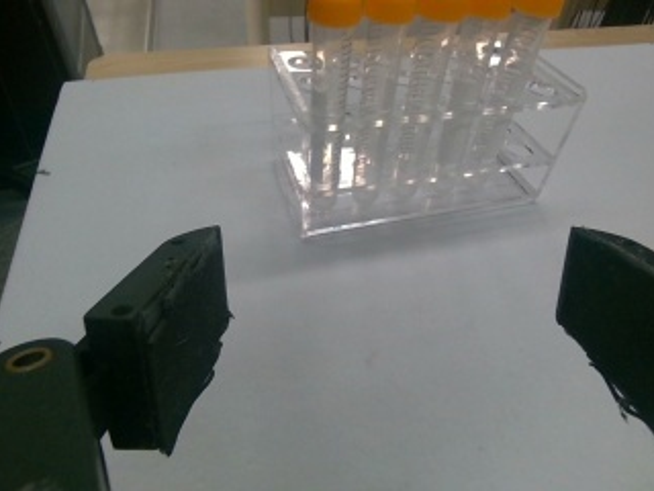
How far is the point at (31,134) from me, looking through this camera in cm? A rough figure will do.
122 centimeters.
What is the Euclidean distance between the point at (146,164) and the point at (221,91) in cm? A rough figure will do.
11 centimeters.
Which is the closer of the two, the point at (221,91) or the point at (385,193)?
The point at (385,193).
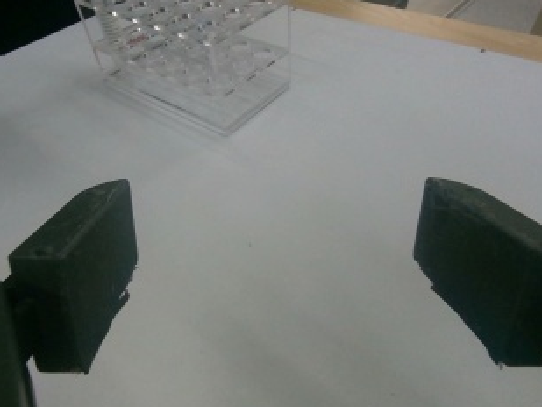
How far is the point at (455,148) from me, looking through this camera in cm? A rough figure will do.
26 centimeters.
What is the Euclidean distance between the point at (86,102) and the point at (455,148) in cm? A rough figure will do.
29 centimeters.
Which is the closer of the two, the point at (28,69) or the point at (160,285)?
The point at (160,285).
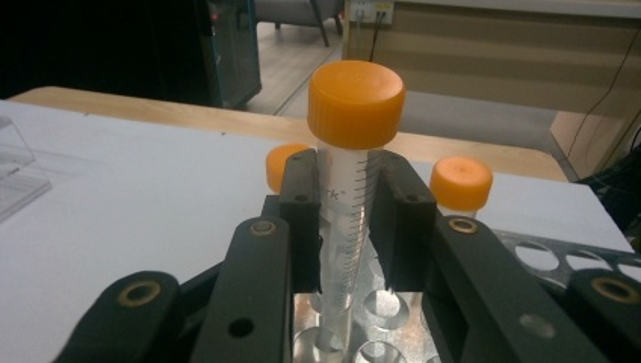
How far is the point at (572,238) from me, looking through this camera in cm? A rough figure will do.
27 centimeters.
What is the Euclidean distance between the point at (298,206) and the point at (411,286) in cm? A rough figure will do.
4 centimeters.
Which is the closer of the two, the point at (411,286) or the point at (610,186)?
The point at (411,286).
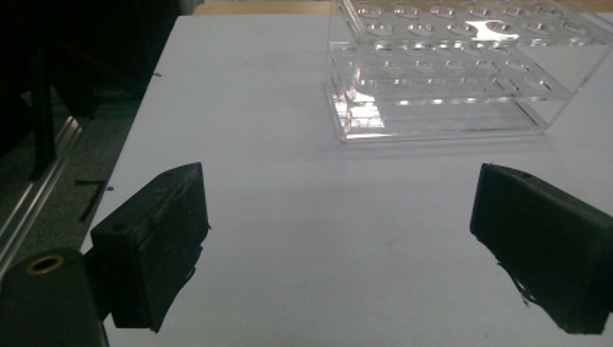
How far is the point at (472,139) from me, looking through this camera in cm? A rough figure will do.
22 centimeters.
What is the Euclidean distance between the point at (472,139) and the point at (61,20) in cm? A rough figure will do.
134 centimeters.
Which is the closer of the two, the point at (373,86) or the point at (61,20)?
The point at (373,86).
